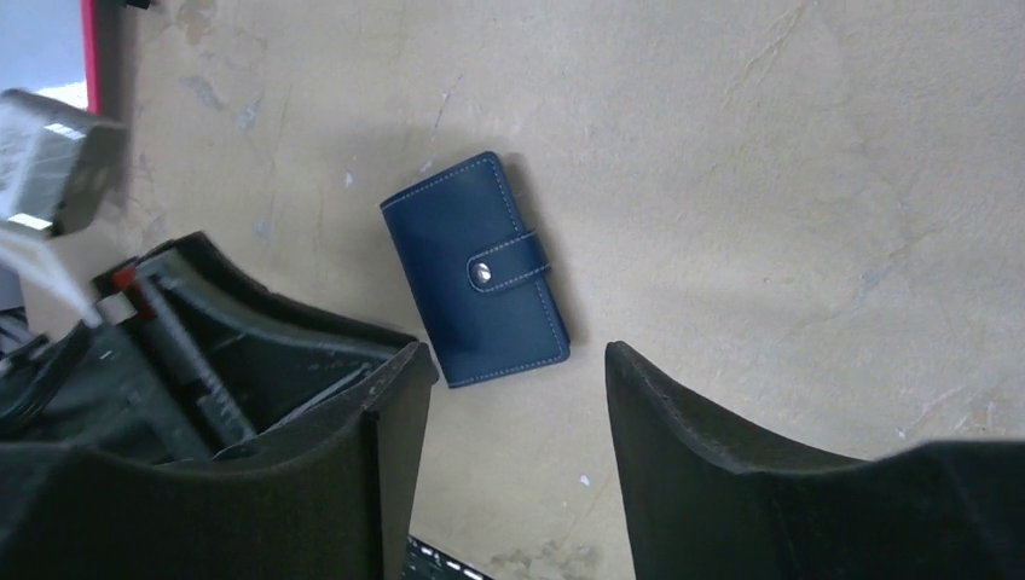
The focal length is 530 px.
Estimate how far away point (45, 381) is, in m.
0.184
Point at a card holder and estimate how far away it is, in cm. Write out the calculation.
Location: (472, 253)
Edge pixels: (441, 172), (516, 372)
Size in the image = sqrt((516 - 441)**2 + (372 - 172)**2) = 214 px
Actual size ~ 10.2 cm
Distance = focal length * actual size / size in the image = 530 * 10.2 / 214 = 25.3 cm
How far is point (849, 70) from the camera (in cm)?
18.6
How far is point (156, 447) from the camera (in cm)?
18.9
